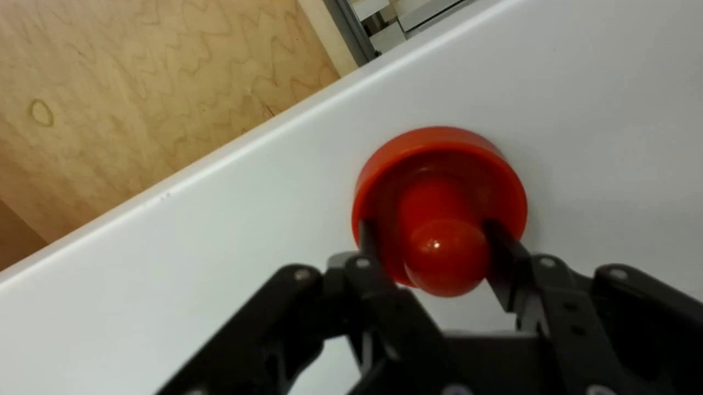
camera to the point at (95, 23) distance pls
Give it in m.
0.314 meters.
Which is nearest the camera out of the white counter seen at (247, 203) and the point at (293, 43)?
The white counter seen at (247, 203).
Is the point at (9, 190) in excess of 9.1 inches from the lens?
Yes.
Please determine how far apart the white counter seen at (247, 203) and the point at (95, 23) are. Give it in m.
0.240 meters.
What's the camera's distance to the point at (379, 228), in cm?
17.5 centimeters.
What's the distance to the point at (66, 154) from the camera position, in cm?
37.1 centimeters.
